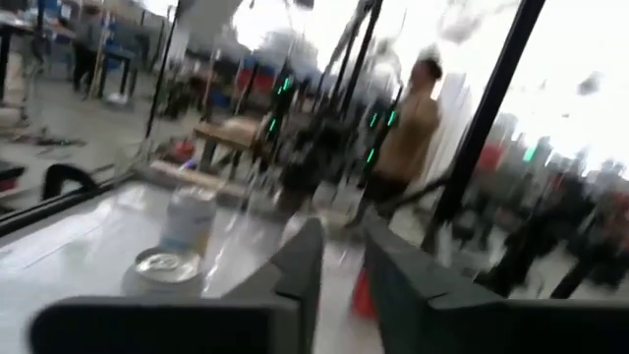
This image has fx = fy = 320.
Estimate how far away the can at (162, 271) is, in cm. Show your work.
True size ≈ 5.9 cm
Edges: (126, 271), (200, 271)
Size in the image = 200 - 126 = 74 px
Depth = focal length * true size / size in the image = 320 * 5.9 / 74 = 25.5 cm
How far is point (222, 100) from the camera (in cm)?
351.8
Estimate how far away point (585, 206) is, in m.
0.830
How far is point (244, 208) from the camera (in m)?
0.775
